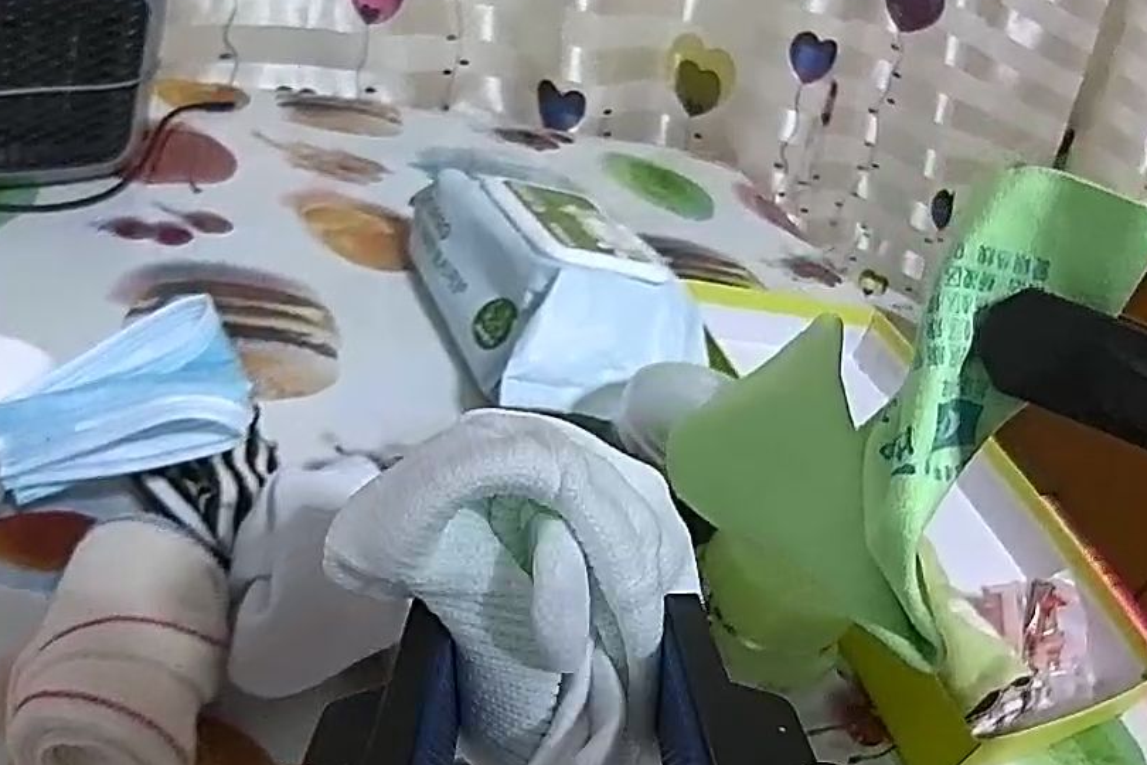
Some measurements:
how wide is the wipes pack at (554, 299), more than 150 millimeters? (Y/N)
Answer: N
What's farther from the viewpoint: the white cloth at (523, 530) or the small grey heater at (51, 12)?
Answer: The small grey heater
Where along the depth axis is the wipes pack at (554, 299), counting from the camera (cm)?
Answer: ~33.7 centimeters
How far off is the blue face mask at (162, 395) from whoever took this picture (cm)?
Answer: ~22.5 centimeters
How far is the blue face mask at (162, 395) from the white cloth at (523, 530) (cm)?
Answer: ~15.7 centimeters
